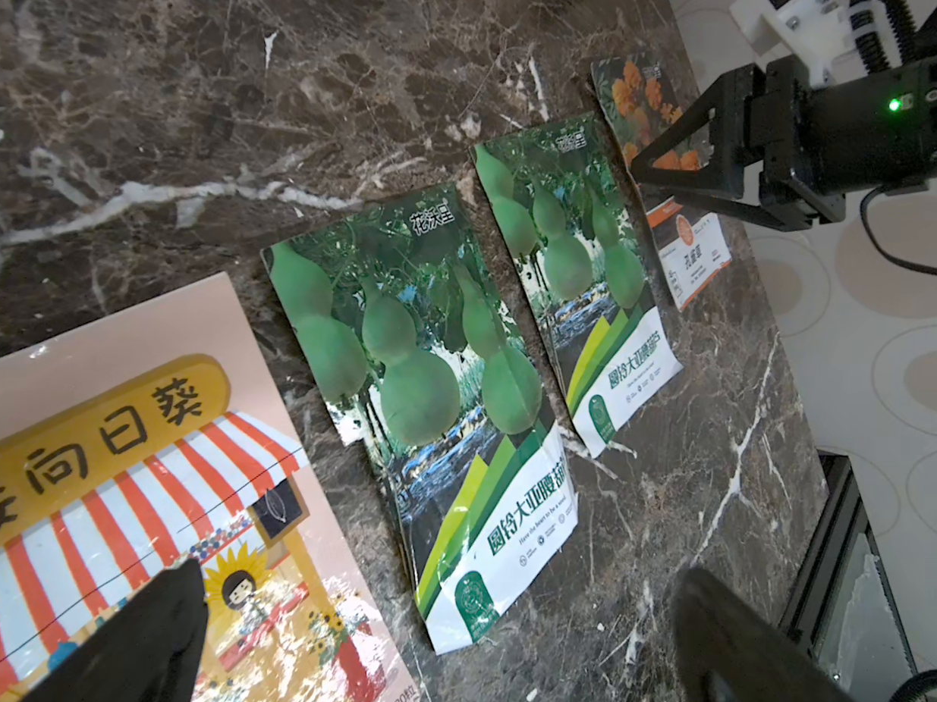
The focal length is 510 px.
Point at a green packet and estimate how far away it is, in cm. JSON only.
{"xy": [411, 345], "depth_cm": 22.1}
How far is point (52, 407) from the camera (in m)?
0.14
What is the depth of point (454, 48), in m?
0.28
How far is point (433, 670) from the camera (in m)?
0.21
